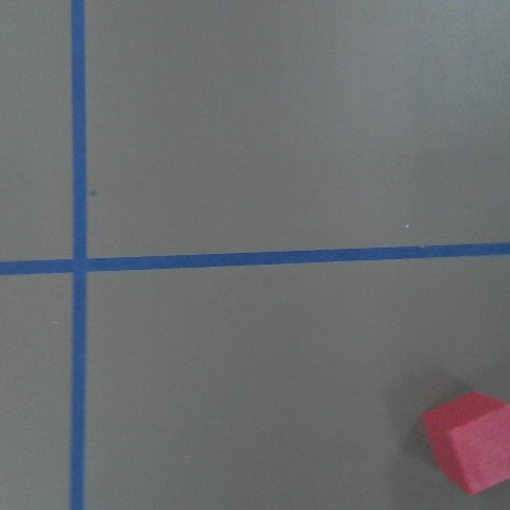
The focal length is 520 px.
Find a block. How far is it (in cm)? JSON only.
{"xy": [472, 430], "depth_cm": 35.0}
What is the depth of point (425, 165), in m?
0.403
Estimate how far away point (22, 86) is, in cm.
36.5
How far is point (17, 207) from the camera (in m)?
0.359
